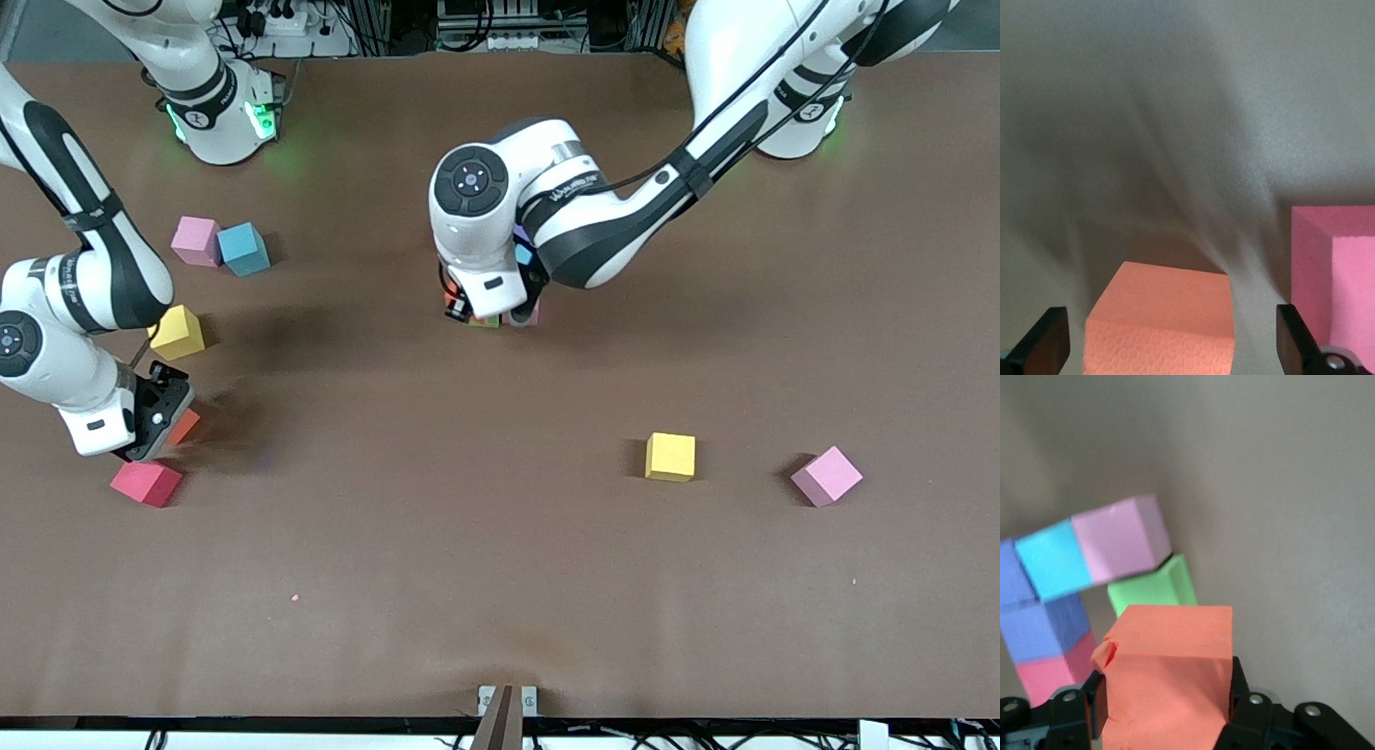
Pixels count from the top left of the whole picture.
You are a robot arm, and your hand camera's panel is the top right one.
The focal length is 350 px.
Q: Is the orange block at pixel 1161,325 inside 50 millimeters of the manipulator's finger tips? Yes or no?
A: yes
